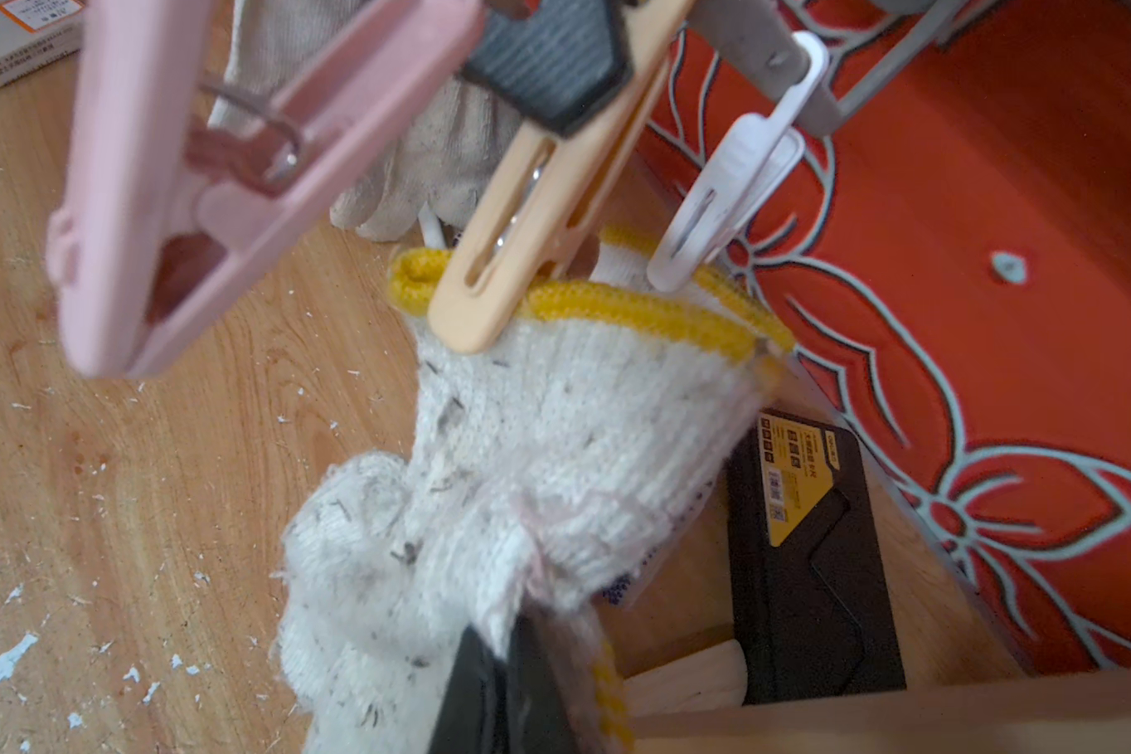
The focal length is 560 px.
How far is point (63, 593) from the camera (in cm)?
25.2
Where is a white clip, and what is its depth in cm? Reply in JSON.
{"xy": [757, 153], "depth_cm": 15.3}
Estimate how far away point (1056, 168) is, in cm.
29.6
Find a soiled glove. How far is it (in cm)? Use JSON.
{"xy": [463, 561], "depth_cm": 10.8}
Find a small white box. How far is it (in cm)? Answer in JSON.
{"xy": [21, 29], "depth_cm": 37.3}
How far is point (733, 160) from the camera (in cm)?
15.4
